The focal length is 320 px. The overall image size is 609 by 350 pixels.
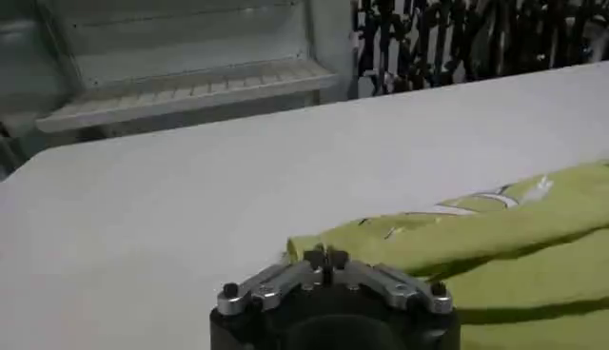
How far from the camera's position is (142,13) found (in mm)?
1118

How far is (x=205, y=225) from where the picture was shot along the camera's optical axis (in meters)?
0.31

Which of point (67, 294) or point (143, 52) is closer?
point (67, 294)

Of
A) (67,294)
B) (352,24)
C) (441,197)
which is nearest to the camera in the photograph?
(67,294)

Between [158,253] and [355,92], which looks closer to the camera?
[158,253]

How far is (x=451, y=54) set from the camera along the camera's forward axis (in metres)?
1.41

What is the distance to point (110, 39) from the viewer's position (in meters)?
1.13

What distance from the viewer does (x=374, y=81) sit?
1.21 metres

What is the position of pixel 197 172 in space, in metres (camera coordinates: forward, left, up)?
(0.405, 0.139, 0.008)

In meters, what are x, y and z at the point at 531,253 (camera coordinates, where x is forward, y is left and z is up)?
(0.242, -0.176, -0.058)

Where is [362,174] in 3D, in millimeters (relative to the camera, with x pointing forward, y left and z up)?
(371, -67, 5)

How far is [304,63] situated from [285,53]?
14.0 cm

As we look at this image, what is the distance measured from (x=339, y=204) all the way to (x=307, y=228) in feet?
0.16

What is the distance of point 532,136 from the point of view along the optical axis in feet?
1.37

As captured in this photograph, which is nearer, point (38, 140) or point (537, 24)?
point (38, 140)

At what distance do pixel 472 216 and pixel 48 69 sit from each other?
1.28 meters

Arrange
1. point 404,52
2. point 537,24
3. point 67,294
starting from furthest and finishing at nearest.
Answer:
point 537,24 > point 404,52 > point 67,294

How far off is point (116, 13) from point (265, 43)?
0.53 m

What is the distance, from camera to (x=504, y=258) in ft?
0.79

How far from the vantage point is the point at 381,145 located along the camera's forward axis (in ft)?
1.41

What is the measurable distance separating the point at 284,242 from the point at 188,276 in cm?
8.4

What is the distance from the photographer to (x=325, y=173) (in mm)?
377

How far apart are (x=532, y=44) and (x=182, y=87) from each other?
1361 mm
